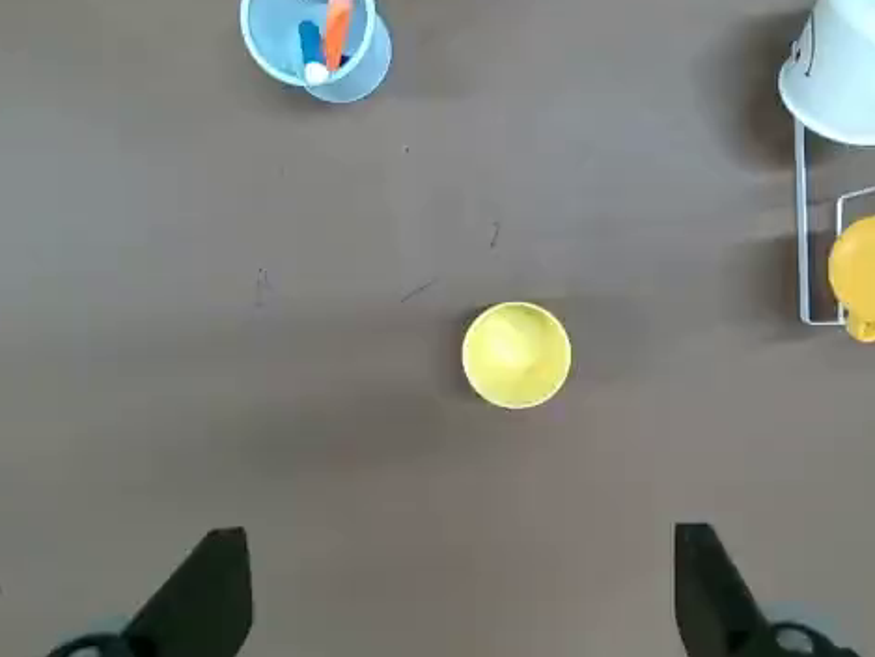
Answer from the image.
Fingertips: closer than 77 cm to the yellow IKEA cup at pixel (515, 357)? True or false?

True.

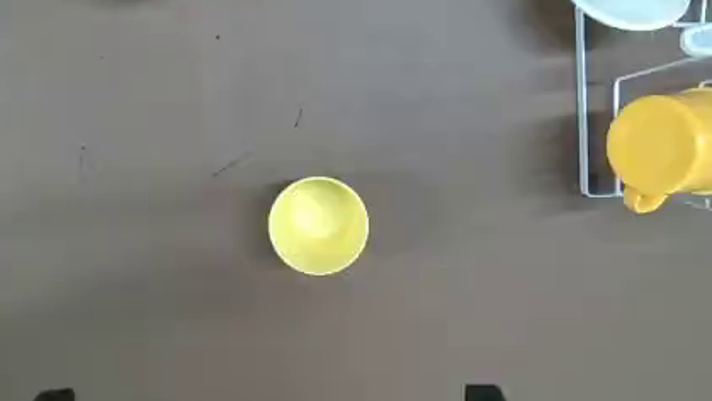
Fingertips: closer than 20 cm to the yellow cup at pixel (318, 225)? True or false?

False.

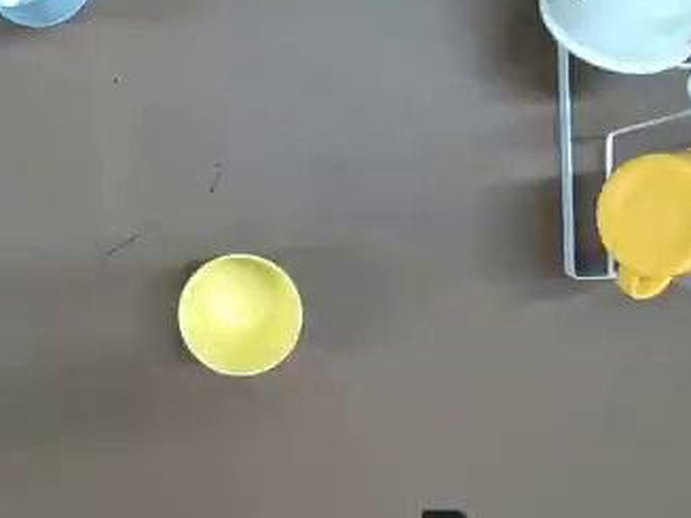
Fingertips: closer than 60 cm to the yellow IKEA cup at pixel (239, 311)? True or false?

True.

